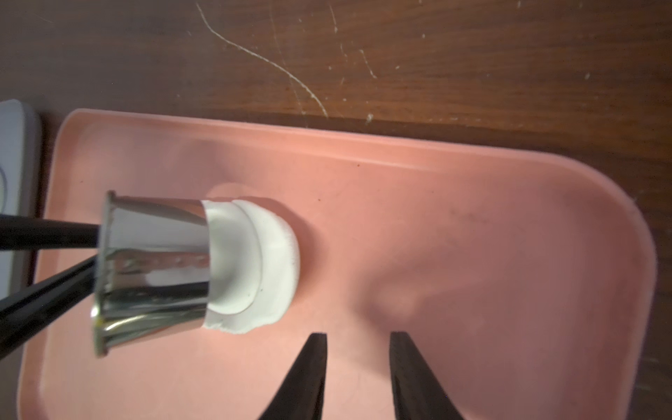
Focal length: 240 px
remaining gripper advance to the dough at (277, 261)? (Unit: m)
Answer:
0.034 metres in the pointing direction.
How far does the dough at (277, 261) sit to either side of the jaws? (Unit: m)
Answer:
From here, 0.036 metres left.
